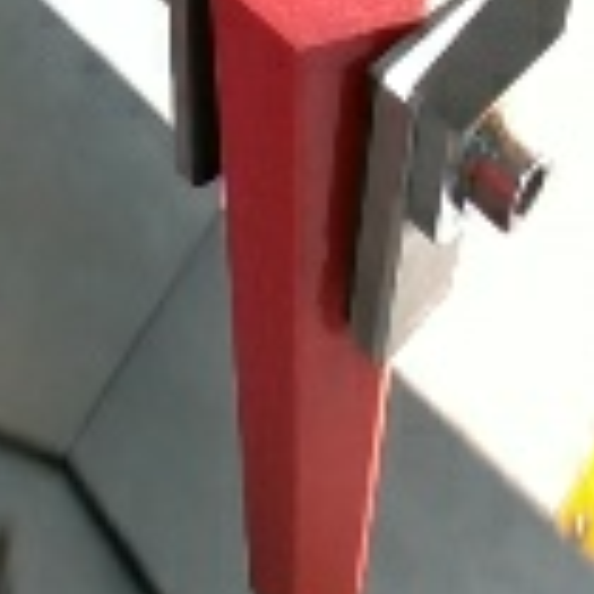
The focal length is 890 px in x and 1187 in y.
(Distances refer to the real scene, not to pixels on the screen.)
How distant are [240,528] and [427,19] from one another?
1.223ft

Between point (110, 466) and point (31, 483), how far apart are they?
0.05 metres

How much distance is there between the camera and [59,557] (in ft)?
1.35

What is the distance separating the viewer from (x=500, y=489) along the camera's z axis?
504 millimetres

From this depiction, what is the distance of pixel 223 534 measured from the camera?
1.536 ft

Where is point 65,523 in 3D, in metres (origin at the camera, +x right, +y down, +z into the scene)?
(-0.121, 0.089, 0.451)

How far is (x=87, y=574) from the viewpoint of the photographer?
0.42 meters

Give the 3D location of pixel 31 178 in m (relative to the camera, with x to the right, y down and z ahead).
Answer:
(-0.151, -0.050, 0.500)

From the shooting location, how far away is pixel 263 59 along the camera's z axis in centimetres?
12.3

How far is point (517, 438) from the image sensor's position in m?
0.61

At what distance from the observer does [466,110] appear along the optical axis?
11.2cm

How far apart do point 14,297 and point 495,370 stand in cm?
33.1

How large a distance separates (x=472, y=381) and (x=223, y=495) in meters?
0.22

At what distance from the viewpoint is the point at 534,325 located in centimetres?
62.1

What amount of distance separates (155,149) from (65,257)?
0.380 feet

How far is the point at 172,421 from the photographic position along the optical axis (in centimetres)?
51.9

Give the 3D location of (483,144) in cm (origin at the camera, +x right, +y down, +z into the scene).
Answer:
(2.3, -1.4, 11.3)
